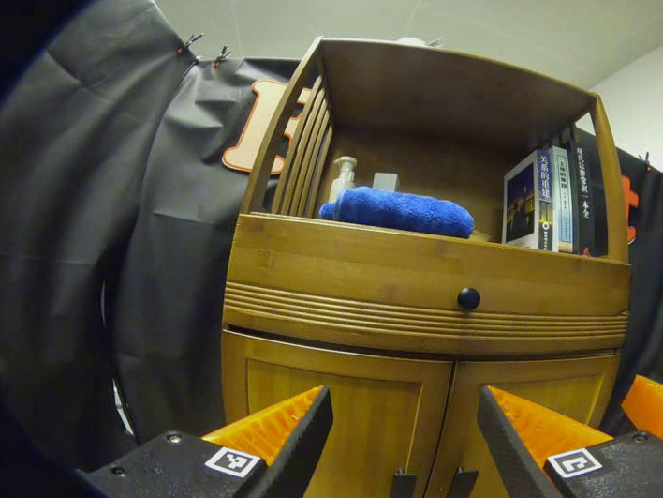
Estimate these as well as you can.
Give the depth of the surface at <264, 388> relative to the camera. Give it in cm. 31.5
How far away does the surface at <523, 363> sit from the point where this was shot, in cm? 26.7
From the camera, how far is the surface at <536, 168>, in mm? 452
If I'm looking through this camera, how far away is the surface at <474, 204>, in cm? 65.1
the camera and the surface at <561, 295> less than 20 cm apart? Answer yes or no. no
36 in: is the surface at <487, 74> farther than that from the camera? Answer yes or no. no
